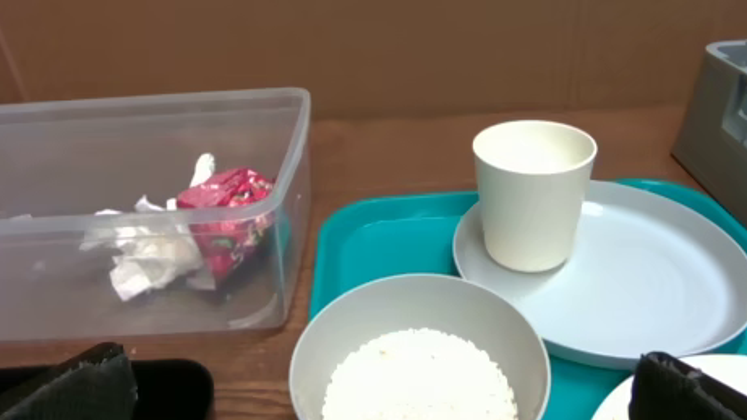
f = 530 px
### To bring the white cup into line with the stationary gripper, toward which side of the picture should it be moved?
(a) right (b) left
b

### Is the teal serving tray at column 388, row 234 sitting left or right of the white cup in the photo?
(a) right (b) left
b

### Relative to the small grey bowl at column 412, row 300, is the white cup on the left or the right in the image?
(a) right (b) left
a

